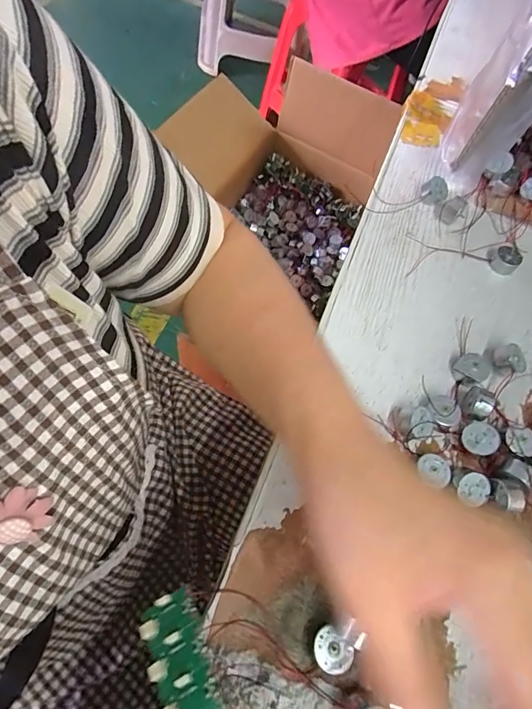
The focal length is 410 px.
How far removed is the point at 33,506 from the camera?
0.646 ft

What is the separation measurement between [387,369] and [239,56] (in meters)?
1.663

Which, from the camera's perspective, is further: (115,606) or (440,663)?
(115,606)

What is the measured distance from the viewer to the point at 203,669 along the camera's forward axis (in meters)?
0.204

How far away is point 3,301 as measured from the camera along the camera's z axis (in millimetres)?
164

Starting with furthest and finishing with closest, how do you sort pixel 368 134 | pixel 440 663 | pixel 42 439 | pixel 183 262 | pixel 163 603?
pixel 368 134 > pixel 183 262 > pixel 163 603 > pixel 42 439 > pixel 440 663

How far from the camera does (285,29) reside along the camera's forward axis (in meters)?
1.276

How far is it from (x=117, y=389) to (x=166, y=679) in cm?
15.0

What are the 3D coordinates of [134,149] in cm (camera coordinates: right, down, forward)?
(-6.8, -10.7, 21.4)

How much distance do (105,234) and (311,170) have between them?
695mm

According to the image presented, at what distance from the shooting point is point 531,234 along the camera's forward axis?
0.400m

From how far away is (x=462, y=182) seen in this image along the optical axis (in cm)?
41.6

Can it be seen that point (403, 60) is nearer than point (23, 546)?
No

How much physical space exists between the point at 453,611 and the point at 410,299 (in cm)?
25.6

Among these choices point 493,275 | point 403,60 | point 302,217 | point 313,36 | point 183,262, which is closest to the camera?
point 183,262

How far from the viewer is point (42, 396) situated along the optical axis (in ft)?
0.615

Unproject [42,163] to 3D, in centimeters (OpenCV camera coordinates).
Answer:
(-9.1, -7.8, 16.8)

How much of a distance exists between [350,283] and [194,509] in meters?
0.256

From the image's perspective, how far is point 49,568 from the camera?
8.65 inches

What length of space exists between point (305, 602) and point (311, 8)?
55.74 inches

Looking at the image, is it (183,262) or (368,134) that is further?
(368,134)

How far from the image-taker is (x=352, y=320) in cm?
34.3

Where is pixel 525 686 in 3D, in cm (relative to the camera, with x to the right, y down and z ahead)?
(8.9, 11.3, 14.0)
